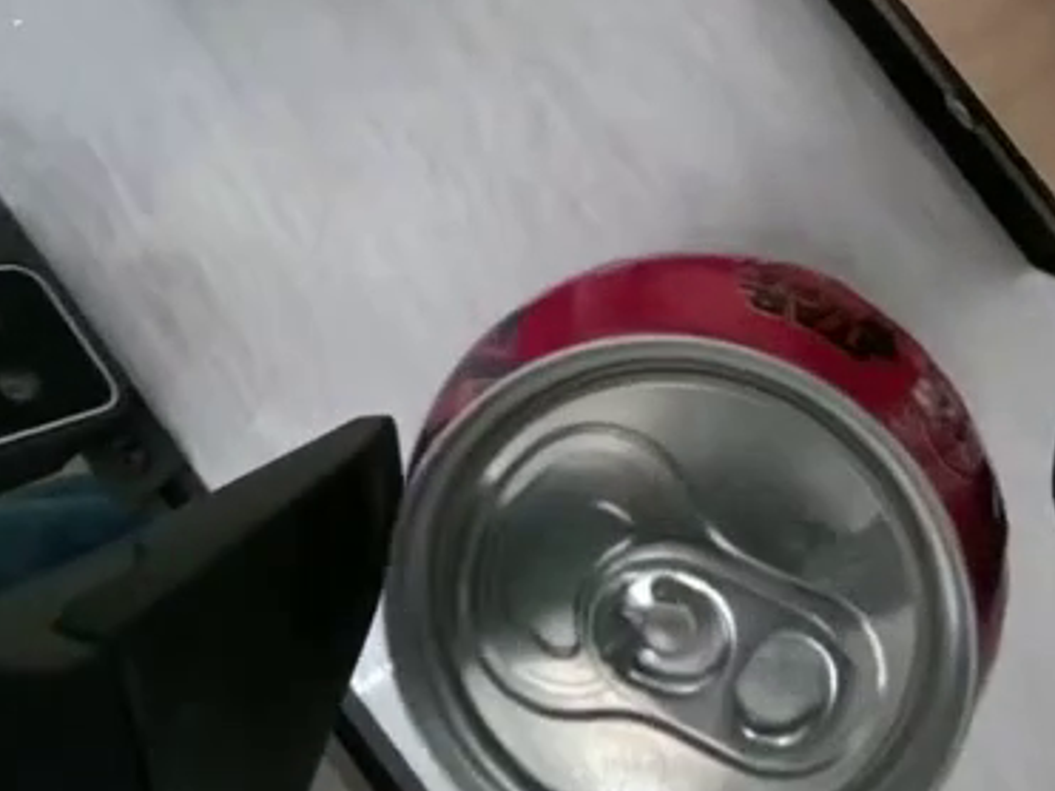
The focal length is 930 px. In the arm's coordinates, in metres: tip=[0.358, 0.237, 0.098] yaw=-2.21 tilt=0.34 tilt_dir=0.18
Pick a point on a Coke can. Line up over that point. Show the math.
Coke can: at (695, 618)
Spot straight below the gripper: (736, 461)
Offset right in the picture ≈ 0.001 m
Offset up in the picture ≈ -0.007 m
Picture right, in the arm's axes = (cos(yaw), sin(yaw)) = (cos(-2.21), sin(-2.21)) = (-0.597, -0.803)
Picture up, in the arm's axes = (-sin(yaw), cos(yaw)) = (0.803, -0.597)
Move = offset right × picture right + offset up × picture up = 0.001 × (-0.597, -0.803) + (-0.007) × (0.803, -0.597) = (-0.006, 0.003) m
Target = tip + move = (0.358, 0.237) + (-0.006, 0.003) = (0.352, 0.240) m
Length of the move = √((-0.006)² + 0.003²) = 0.007 m
Lined up before the move (within 0.02 m)? 0.007 < 0.02, so yes
